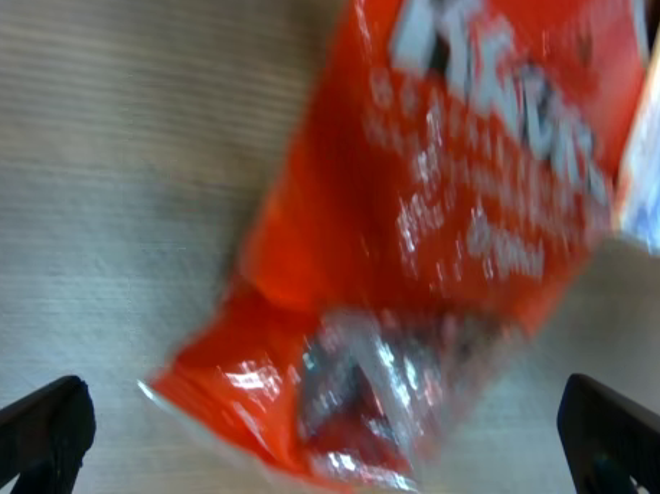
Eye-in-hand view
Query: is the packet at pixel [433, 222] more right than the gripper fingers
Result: yes
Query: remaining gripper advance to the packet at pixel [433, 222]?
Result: approximately 1.5 cm
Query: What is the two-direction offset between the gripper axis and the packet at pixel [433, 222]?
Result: right 2.2 cm and up 3.3 cm
